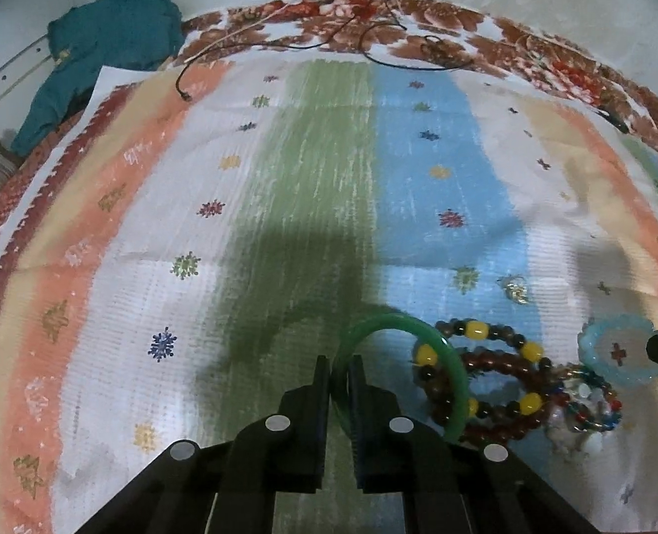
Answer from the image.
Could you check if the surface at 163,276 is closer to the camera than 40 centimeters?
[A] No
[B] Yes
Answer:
B
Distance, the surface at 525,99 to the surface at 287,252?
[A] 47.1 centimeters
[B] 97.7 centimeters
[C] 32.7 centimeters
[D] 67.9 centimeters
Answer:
A
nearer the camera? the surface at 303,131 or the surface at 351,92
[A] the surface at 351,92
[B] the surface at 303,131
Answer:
B
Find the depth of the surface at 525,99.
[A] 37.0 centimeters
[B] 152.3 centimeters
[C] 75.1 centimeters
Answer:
A
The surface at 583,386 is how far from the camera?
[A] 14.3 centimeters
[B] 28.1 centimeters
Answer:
A
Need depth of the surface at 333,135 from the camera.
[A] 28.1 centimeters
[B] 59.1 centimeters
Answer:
A
